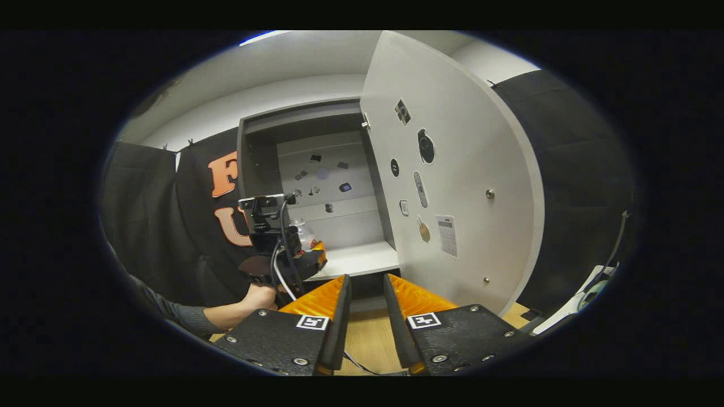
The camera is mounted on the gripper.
The depth of the spot at pixel (317, 150) is 27.7 inches.
The spot at pixel (357, 180) sits 30.2 inches from the camera.
The distance from the camera to the spot at pixel (226, 211) is 30.4 inches.
